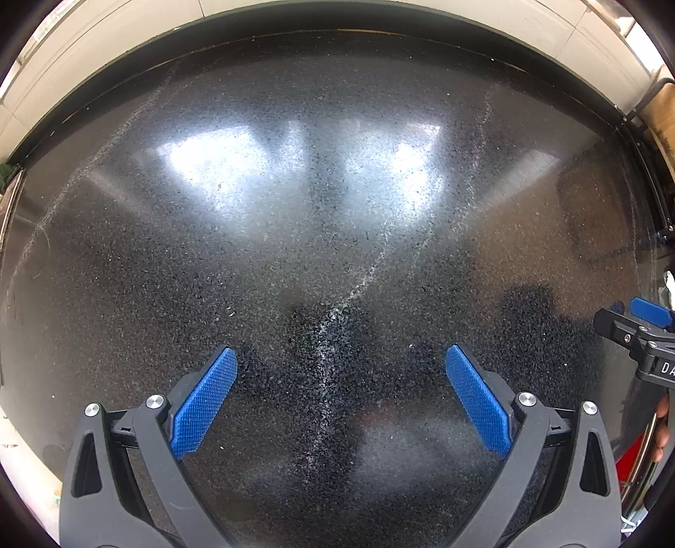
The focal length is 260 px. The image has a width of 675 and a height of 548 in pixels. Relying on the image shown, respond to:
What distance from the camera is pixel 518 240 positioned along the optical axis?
0.497 ft

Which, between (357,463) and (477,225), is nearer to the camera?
(357,463)

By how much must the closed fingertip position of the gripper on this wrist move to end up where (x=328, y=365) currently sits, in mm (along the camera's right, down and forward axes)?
(-5, 15, 4)

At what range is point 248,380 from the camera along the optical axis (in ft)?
0.429

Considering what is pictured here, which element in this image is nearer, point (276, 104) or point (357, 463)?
point (357, 463)

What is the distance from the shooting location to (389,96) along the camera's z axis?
172mm

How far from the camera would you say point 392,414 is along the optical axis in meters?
0.129

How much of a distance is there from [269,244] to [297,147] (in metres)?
0.071

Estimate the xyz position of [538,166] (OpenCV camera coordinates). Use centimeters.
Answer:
(18.3, -9.9, 16.6)

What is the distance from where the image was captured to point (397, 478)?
4.72 inches

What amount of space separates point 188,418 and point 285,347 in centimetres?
7.4

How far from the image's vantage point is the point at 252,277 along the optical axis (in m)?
0.142

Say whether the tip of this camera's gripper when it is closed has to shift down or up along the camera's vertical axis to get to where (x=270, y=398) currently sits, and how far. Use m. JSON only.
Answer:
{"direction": "down", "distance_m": 0.035}

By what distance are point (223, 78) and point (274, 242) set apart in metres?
0.185

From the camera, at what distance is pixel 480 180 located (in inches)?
6.26

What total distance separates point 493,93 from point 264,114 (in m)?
0.228

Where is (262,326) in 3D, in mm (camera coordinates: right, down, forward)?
(-42, 29, 137)

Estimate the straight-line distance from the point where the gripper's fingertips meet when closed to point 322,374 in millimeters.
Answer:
21

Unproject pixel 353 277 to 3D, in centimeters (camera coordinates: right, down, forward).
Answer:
(0.9, 0.1, 14.4)

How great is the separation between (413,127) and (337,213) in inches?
3.76

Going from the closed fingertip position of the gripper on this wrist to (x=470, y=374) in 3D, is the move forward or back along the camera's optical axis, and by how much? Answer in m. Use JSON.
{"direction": "back", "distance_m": 0.044}

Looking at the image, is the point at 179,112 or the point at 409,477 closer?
the point at 409,477

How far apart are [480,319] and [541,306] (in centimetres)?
5.8

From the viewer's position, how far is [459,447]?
4.88 inches

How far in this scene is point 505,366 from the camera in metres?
0.134
